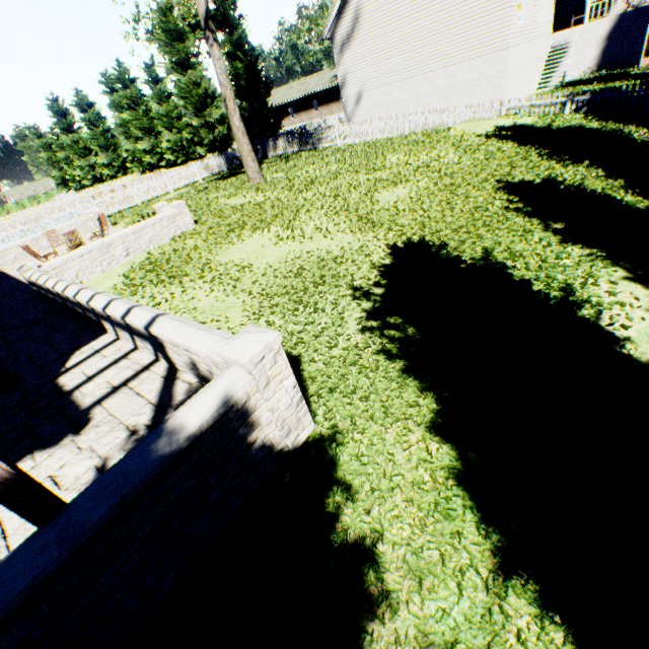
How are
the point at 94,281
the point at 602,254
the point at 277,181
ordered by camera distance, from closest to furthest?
the point at 602,254 → the point at 94,281 → the point at 277,181

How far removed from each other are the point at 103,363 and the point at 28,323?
4516mm

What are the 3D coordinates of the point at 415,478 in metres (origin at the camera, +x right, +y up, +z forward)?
(0.93, -1.57, 3.32)

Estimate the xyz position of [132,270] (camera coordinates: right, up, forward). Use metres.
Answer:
(-5.78, 1.63, 9.77)

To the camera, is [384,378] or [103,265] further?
[103,265]

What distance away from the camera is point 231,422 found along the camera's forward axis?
2.84 meters

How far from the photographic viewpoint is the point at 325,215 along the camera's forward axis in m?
9.99

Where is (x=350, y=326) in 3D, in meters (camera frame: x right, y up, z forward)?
(0.45, -0.03, 5.66)

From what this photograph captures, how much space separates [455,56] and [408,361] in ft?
66.5

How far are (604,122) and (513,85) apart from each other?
669cm

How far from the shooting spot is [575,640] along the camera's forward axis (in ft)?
7.76

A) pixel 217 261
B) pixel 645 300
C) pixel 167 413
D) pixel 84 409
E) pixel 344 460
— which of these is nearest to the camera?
pixel 344 460

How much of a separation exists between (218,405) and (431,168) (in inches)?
473

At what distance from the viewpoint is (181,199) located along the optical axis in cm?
2003

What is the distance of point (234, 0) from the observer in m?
26.5

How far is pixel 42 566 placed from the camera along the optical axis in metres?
1.92

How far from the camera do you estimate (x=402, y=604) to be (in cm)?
262

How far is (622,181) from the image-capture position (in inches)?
337

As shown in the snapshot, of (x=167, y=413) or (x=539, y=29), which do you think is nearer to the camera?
(x=167, y=413)

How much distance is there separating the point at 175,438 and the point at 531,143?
15.1 metres

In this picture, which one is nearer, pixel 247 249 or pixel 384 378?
pixel 384 378

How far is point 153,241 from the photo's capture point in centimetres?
1148

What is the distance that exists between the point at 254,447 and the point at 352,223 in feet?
24.1
